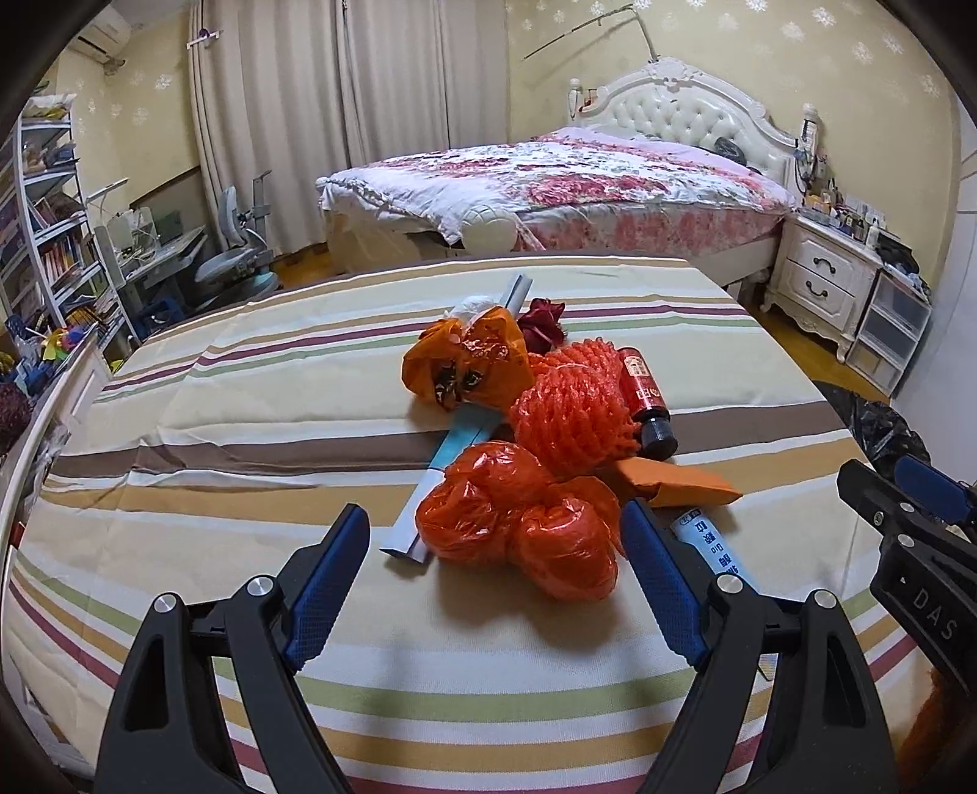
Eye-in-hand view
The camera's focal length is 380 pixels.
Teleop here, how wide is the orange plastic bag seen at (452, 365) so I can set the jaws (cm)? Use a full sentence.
Measured across, the orange plastic bag seen at (452, 365) comes to 4.6 cm.
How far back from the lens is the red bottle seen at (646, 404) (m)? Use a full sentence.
From the viewpoint of this photo, the red bottle seen at (646, 404) is 0.183 m away.
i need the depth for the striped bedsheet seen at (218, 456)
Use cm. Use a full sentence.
The camera is separated from the striped bedsheet seen at (218, 456) by 19.8 cm.
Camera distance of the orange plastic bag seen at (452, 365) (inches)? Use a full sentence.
The z-distance from the camera to the orange plastic bag seen at (452, 365) is 7.8 in.
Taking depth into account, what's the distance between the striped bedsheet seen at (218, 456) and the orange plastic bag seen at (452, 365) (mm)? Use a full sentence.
Taking depth into account, the striped bedsheet seen at (218, 456) and the orange plastic bag seen at (452, 365) are 169 mm apart.
